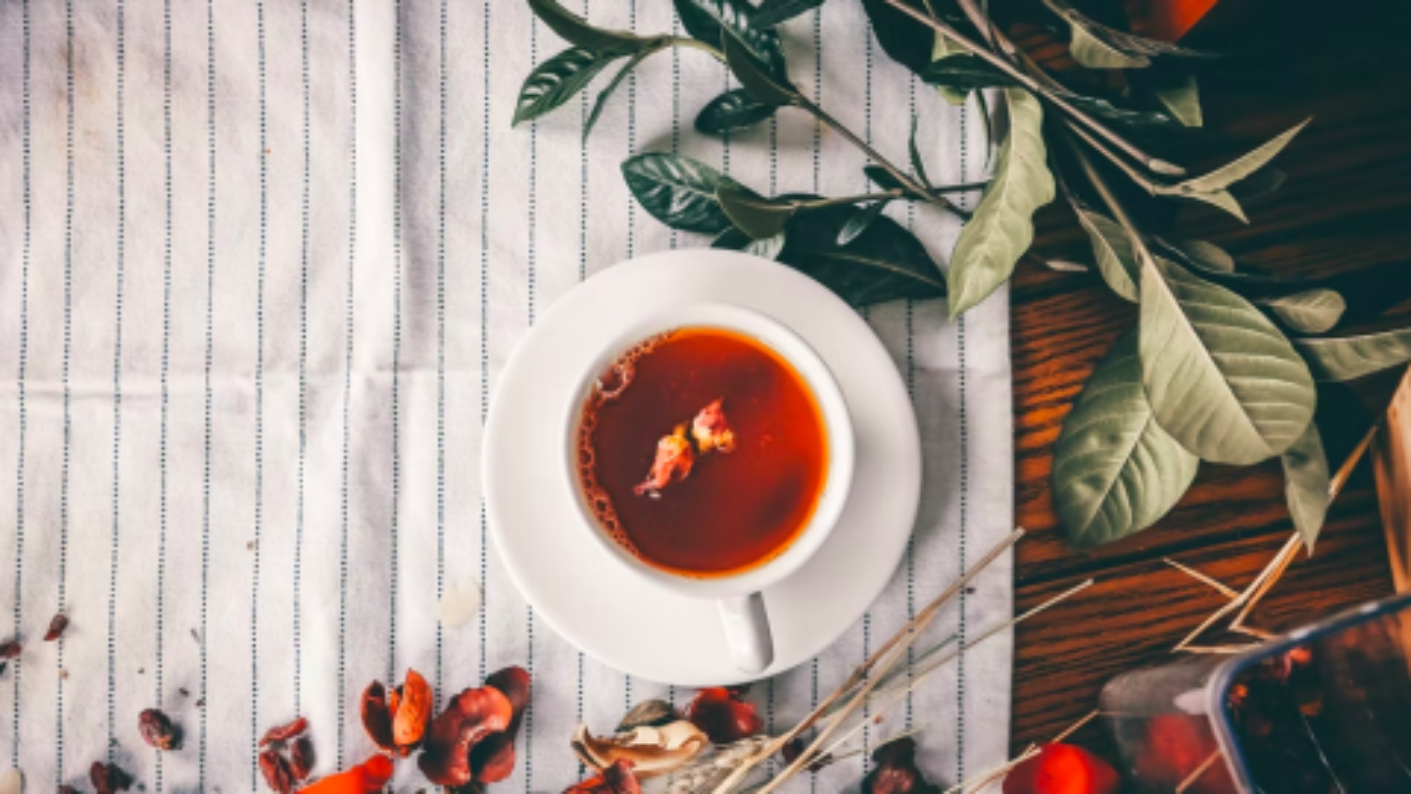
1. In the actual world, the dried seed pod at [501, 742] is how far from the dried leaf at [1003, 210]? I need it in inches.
10.1 inches
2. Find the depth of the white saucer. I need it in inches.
16.4 inches
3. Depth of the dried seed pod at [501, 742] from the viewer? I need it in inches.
17.2 inches
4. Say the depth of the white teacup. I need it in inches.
15.3 inches
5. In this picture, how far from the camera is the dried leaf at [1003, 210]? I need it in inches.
15.2 inches
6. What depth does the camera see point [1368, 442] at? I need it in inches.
17.5 inches
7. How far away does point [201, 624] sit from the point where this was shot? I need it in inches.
17.4 inches
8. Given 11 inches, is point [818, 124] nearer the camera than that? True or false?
false
